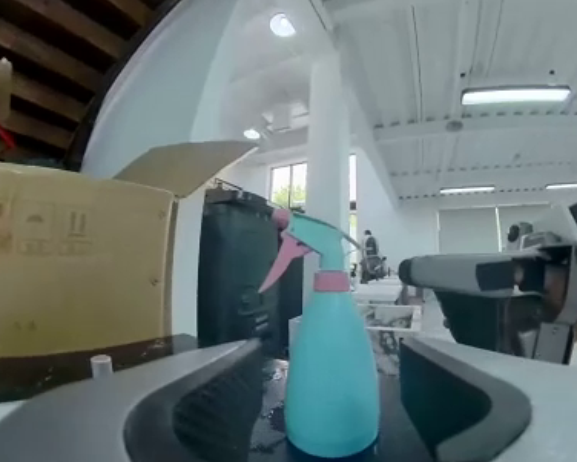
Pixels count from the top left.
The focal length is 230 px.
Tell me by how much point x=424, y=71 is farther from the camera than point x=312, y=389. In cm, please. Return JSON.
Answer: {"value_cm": 162.0}
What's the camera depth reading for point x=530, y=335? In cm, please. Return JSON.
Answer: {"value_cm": 10.9}
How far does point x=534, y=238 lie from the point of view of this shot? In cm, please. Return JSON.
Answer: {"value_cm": 12.6}
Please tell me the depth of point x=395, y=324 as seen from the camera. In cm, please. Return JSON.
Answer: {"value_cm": 96.5}
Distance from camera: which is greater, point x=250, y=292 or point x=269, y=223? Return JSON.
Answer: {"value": "point x=269, y=223"}
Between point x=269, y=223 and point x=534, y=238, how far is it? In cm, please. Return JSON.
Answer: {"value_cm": 117.1}
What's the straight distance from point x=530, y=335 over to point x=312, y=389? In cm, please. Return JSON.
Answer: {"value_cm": 17.4}
